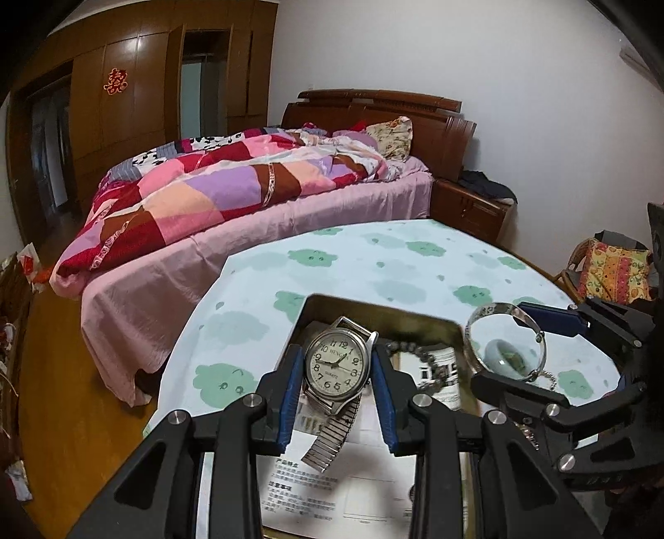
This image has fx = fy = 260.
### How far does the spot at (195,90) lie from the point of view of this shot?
The distance between the lens and the spot at (195,90) is 245.3 cm.

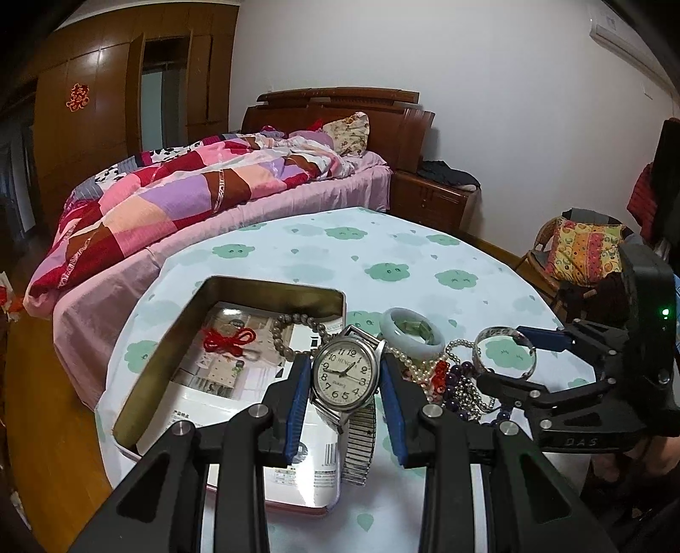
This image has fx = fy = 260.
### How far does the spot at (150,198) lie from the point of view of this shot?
The distance between the lens and the spot at (150,198) is 65.9 cm.

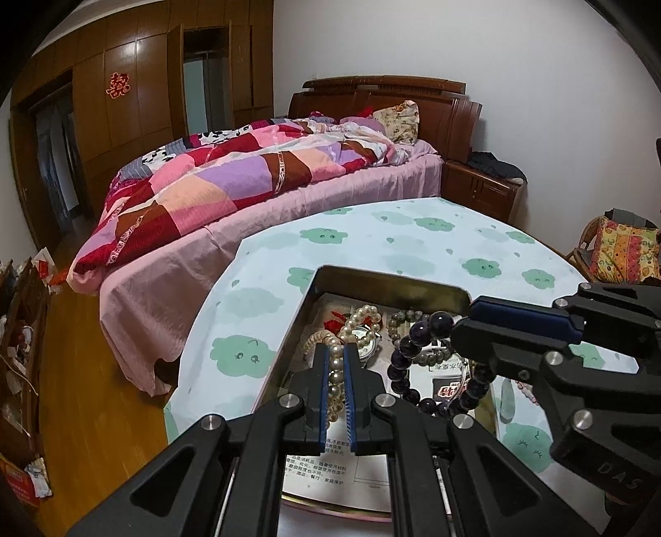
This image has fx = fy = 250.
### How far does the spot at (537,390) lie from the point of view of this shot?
The distance between the lens and the spot at (537,390) is 6.3 cm.

